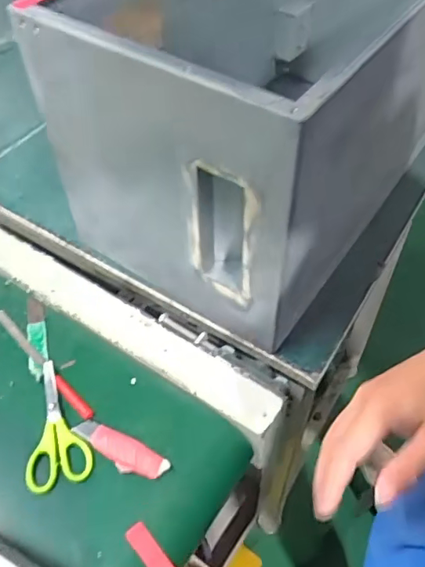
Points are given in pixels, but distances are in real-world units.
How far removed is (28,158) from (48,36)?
0.369 metres

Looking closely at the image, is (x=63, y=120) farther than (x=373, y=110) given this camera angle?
Yes

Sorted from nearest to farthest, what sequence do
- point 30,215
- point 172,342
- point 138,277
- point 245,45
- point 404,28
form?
point 404,28
point 172,342
point 138,277
point 30,215
point 245,45

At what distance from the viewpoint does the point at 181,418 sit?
526mm

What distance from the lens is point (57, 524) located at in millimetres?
481

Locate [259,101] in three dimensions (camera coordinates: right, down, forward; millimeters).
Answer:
(33, -130, 358)

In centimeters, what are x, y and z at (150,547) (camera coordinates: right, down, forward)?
(-5.3, 23.1, 46.9)

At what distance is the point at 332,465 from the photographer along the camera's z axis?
13.52 inches

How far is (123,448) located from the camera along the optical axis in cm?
51.1

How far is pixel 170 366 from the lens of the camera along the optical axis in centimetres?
56.5

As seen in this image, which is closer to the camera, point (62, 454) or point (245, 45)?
point (62, 454)

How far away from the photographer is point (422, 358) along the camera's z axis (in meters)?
0.352

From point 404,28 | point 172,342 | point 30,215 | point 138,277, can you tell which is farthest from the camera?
point 30,215

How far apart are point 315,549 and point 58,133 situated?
1.015m

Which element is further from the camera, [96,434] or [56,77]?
[96,434]

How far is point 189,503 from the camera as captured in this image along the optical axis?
0.497 metres

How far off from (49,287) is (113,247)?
0.092m

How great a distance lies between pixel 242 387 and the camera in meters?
0.545

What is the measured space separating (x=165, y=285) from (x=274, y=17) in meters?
0.500

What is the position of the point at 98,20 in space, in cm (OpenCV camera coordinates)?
(-12.8, -29.5, 56.4)

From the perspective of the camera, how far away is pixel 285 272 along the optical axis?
18.16 inches

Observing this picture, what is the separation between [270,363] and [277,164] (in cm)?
27.9

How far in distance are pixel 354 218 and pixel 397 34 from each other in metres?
0.246
